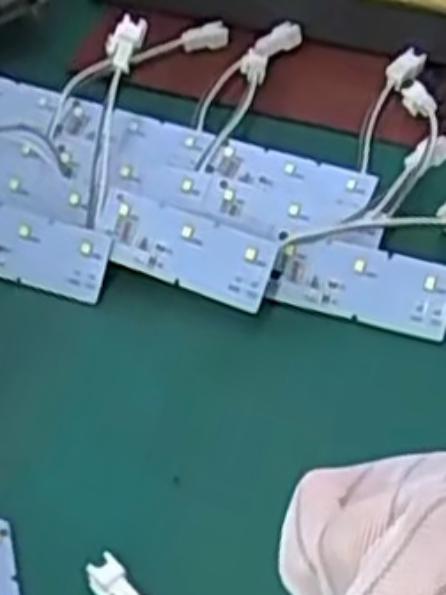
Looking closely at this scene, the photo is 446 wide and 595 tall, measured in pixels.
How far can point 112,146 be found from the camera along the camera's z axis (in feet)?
1.42

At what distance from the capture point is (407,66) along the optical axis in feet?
1.51

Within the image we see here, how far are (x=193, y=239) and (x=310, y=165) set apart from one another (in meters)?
0.06

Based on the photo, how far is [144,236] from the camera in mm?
395

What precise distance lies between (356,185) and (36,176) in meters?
0.12

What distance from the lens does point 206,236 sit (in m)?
0.39

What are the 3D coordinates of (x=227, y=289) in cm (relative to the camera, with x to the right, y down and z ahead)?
(0.2, -0.3, 38.3)

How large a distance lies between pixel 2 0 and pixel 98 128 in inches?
3.44

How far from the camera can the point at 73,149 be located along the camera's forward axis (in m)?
0.43

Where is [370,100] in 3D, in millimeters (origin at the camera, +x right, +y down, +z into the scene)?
(58, -77, 446)

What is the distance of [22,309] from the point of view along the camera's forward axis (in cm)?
40.4

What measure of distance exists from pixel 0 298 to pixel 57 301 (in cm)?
2.1

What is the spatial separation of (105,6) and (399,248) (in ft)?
0.68

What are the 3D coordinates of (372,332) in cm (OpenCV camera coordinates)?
(5.0, 1.2, 38.2)

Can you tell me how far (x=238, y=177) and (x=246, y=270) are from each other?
5.2 cm

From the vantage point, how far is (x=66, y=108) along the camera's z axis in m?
0.45

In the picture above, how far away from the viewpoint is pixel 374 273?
380mm

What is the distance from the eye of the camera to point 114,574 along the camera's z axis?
32.0 centimetres
